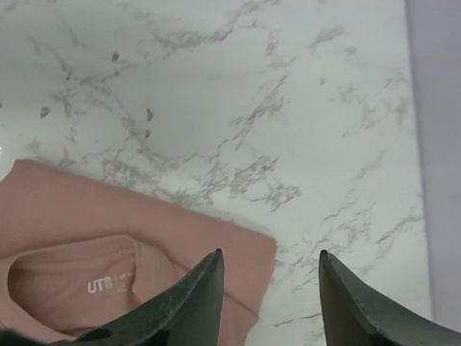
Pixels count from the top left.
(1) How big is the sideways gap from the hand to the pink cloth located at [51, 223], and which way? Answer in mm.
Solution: Left 179 mm.
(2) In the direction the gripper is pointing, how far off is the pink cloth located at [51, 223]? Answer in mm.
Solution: ~109 mm.
